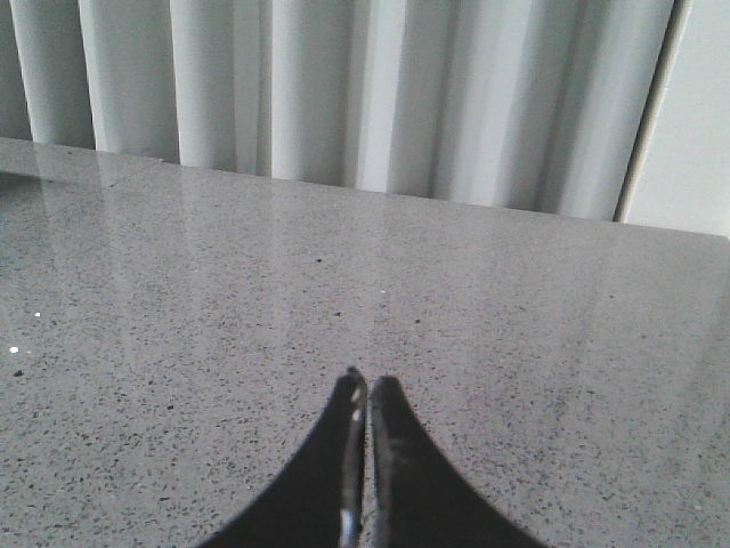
Between point (148, 469) and point (705, 211), what's the distance in centimetres?
=> 59.6 cm.
Tell me the distance between the camera and point (148, 469). I need it in centimetres.
=> 27.3 cm.
For this image, is point (510, 62) less than 70 cm away from the camera?
=> Yep.
What's farther from the viewpoint: point (705, 211) or point (128, 160)?
=> Point (128, 160).
Judge whether point (589, 476) lies more than 21 cm away from the camera.
=> Yep.
does point (448, 395) exceed 74 cm in distance from the camera
=> Nope.
Tell me how far into the scene point (92, 78) sits, measured from the camera. I need it in centimetres.
=> 70.1 cm.
Distance from point (589, 476) to point (448, 395) in centimetres?
=> 8.7 cm.
